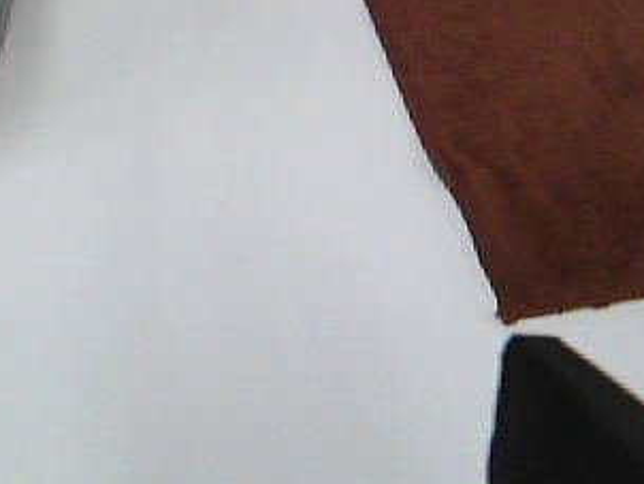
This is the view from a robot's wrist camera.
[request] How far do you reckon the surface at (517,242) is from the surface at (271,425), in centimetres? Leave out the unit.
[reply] 13
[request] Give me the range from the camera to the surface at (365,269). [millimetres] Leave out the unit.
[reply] 429
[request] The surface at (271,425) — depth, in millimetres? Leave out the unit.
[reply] 387
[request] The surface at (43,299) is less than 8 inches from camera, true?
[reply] no
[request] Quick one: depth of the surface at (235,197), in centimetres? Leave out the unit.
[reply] 45
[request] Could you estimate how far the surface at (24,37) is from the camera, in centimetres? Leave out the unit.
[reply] 49
